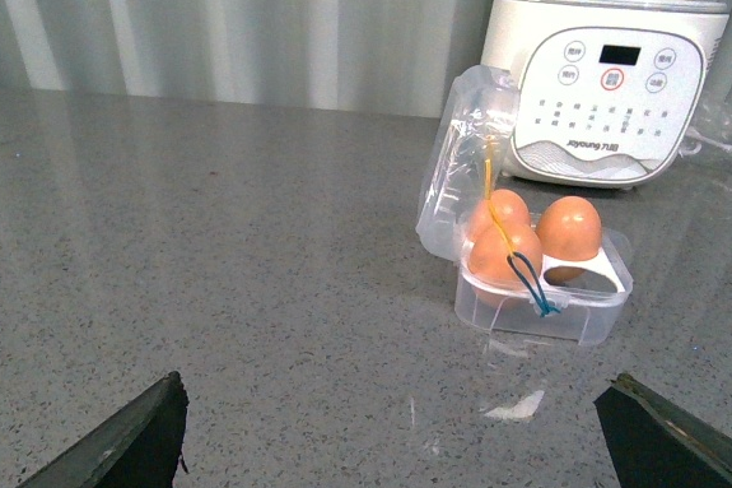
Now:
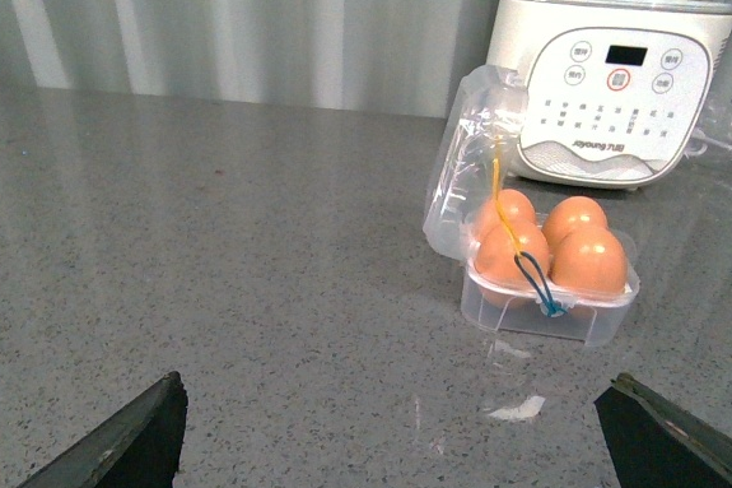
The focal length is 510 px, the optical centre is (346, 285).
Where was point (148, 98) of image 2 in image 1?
[143, 100]
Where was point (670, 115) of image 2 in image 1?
[664, 114]
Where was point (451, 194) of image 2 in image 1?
[444, 194]
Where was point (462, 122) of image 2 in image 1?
[454, 123]
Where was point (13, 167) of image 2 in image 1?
[6, 169]
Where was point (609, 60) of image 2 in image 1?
[602, 60]
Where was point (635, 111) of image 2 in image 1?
[629, 110]
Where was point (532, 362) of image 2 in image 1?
[526, 362]
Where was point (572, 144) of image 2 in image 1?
[566, 144]
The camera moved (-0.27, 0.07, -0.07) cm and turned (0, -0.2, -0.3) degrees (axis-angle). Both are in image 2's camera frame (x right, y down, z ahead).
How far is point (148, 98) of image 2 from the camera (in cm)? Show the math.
Match in image 1: (143, 100)
Lens distortion: small
Without the rotation = (143, 100) rotated by (0, 0.2, 0.3) degrees = (146, 99)
Disparity in x = 146 - 148 = -2 px, too small to triangulate
Depth by eye: about 76.0 cm
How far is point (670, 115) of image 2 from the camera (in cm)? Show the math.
Match in image 1: (664, 114)
Lens distortion: small
Without the rotation = (664, 114) rotated by (0, 0.2, 0.3) degrees = (667, 115)
Disparity in x = 667 - 670 = -3 px, too small to triangulate
Depth by eye: about 45.0 cm
